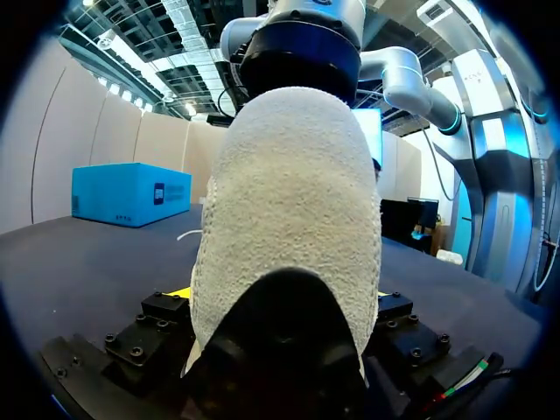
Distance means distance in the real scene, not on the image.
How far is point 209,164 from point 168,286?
249.7 cm

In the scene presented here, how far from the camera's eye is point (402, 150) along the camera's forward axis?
220.5 cm

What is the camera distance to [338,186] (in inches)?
1.99

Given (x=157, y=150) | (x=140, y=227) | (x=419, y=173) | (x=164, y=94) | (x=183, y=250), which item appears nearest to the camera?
(x=183, y=250)

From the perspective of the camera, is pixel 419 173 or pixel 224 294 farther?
pixel 419 173

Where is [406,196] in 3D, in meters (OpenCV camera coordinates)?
(1.941, -0.269, 2.320)

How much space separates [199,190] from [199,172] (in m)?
0.25

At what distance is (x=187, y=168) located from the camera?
239.8cm

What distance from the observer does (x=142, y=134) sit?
5.818 feet

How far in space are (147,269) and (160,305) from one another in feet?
0.47

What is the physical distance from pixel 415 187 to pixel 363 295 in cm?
322.8

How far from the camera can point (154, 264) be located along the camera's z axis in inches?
7.15

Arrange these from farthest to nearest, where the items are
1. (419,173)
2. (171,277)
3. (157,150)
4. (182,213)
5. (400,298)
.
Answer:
(419,173), (157,150), (182,213), (171,277), (400,298)

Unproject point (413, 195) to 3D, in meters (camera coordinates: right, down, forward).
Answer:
(2.153, -0.297, 2.378)

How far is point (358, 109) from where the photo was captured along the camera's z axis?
1.58 meters

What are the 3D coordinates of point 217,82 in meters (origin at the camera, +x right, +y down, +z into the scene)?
(-1.571, -3.381, 3.691)

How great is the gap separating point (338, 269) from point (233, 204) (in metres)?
0.04

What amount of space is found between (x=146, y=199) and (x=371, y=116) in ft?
6.46

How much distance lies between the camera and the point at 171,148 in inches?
85.65

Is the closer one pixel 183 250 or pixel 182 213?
pixel 183 250

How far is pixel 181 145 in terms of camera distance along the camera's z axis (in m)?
2.29

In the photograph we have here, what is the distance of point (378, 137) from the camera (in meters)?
1.52

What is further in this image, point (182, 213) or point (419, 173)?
point (419, 173)
